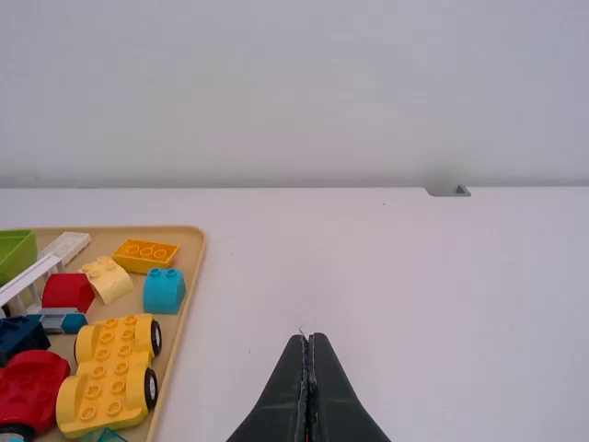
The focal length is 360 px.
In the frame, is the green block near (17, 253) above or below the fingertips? above
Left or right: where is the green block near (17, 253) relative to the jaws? left
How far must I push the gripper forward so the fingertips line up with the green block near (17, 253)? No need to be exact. 23 cm
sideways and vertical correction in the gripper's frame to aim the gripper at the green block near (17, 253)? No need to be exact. left by 28 cm and down by 11 cm
